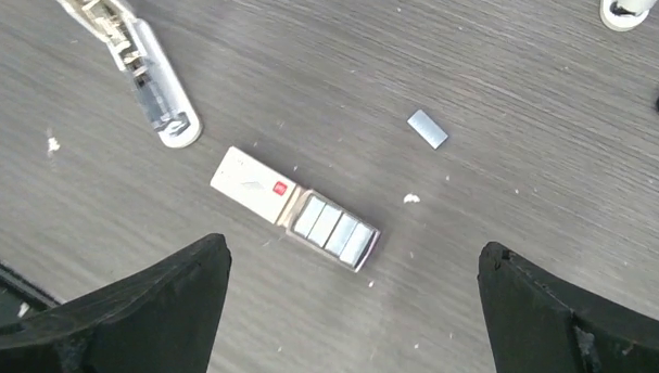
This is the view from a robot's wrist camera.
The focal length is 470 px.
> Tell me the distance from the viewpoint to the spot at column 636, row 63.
about 28.7 cm
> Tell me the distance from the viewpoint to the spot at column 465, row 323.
about 29.6 cm
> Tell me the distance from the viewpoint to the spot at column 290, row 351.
about 32.0 cm
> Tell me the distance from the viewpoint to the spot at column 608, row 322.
about 7.7 cm
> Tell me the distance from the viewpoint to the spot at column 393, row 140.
about 31.8 cm
